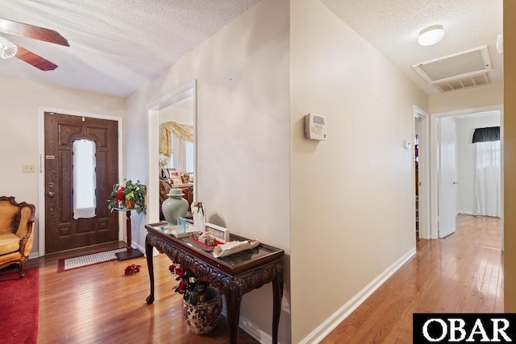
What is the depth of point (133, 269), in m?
2.938
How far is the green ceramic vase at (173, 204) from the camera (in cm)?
223.6
